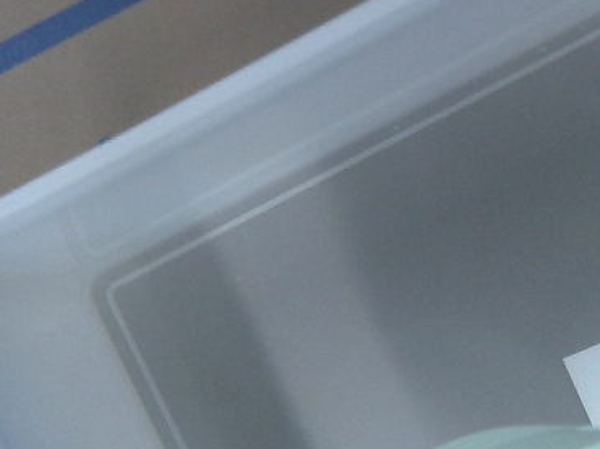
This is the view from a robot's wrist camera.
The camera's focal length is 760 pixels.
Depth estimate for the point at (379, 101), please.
25.0 cm
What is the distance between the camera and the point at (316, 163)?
25.0 cm
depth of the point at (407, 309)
24.6 cm
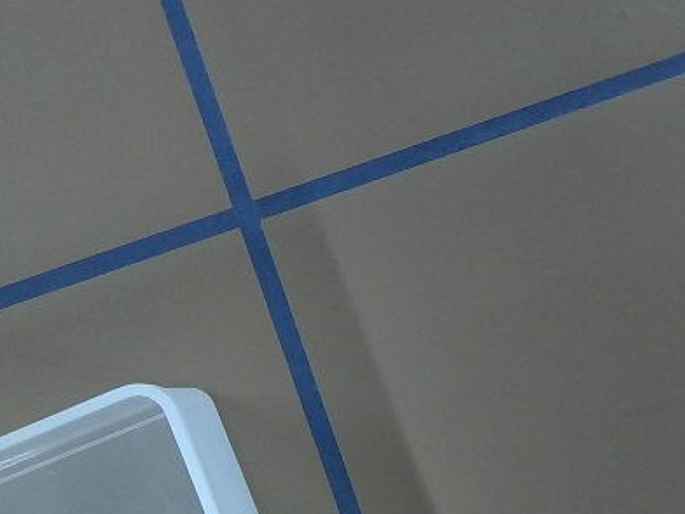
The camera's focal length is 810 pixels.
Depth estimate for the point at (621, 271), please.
38.6 cm
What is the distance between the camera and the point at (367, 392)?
38.6 cm
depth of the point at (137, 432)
38.6 cm
